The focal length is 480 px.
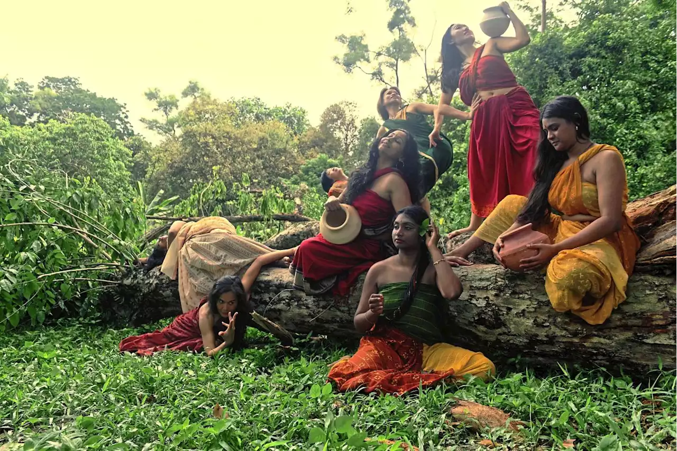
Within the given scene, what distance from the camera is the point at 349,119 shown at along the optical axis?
22125mm

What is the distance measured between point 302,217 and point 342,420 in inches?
222

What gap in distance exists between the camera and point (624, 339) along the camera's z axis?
8.86 feet

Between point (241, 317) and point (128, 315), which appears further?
point (128, 315)

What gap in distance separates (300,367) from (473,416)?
141 centimetres

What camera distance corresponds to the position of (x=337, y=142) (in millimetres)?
23031

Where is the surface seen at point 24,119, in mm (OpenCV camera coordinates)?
(-15615, -5240, 23984)

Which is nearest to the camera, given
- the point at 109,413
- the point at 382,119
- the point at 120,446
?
the point at 120,446

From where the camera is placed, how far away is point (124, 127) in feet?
96.9

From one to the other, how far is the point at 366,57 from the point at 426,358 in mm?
9688

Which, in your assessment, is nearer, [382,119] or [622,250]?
[622,250]

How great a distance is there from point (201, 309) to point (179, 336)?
1.18 feet

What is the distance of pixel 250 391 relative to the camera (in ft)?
9.10

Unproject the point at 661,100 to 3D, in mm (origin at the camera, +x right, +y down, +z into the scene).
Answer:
(5714, -2204, 8547)

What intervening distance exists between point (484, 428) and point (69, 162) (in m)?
19.9

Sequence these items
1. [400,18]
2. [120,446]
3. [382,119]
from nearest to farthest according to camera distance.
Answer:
[120,446], [382,119], [400,18]

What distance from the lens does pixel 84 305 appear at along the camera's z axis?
6.02 m

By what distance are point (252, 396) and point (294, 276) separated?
5.15 ft

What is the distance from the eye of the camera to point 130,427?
7.00ft

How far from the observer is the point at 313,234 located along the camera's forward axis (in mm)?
5754

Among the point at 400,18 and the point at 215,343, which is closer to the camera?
the point at 215,343

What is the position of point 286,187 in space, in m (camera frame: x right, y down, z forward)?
(-1.17, -0.87, 10.95)

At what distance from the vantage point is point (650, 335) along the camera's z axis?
2.64 meters
